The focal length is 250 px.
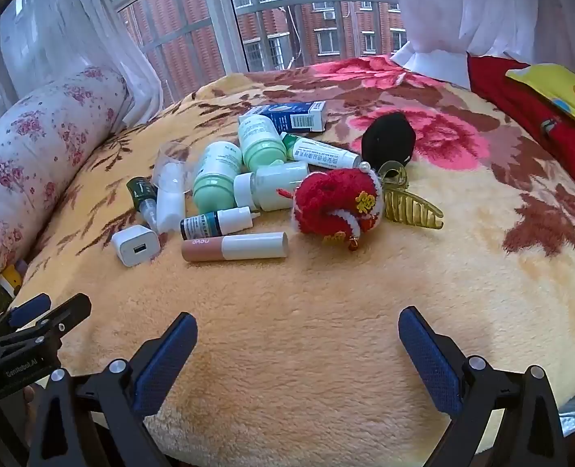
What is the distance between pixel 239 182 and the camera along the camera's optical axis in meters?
0.220

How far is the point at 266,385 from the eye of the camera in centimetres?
10.5

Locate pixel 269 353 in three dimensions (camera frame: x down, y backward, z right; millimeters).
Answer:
(61, -118, -10)

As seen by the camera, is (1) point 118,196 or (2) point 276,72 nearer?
(1) point 118,196

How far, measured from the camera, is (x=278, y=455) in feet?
0.275

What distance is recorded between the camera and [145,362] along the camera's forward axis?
0.227 feet

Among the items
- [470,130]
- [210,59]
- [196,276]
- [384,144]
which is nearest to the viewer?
[196,276]

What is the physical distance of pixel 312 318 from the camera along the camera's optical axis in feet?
0.423

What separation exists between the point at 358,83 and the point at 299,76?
15.2cm

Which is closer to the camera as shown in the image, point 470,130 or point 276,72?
point 470,130

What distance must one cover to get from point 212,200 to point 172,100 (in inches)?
22.42

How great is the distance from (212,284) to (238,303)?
2.8 cm

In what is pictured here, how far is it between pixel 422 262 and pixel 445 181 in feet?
0.422

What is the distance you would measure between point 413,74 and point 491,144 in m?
0.273

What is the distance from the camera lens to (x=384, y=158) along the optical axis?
225mm

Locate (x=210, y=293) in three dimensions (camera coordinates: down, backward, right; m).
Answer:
(0.039, -0.154, -0.050)

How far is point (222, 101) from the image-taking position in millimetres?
478

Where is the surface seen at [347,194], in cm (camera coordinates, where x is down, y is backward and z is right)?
(-2.5, -15.1, 3.7)

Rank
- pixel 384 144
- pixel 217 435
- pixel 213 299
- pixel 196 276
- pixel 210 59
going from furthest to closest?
pixel 210 59
pixel 384 144
pixel 196 276
pixel 213 299
pixel 217 435

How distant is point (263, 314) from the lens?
13.6 cm

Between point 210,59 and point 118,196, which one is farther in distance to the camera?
point 210,59

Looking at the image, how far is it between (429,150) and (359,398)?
28.2 centimetres

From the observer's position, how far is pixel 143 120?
1.784 feet
